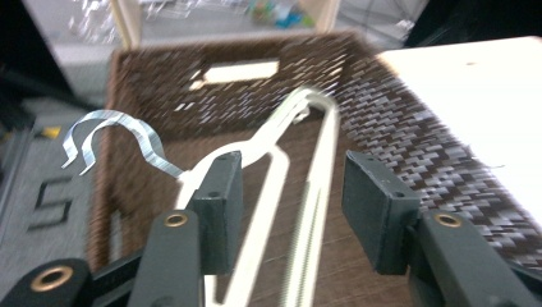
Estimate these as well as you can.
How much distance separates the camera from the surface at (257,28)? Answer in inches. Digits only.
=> 71.9
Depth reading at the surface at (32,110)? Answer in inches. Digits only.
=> 52.0
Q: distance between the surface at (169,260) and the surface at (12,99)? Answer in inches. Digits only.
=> 62.9
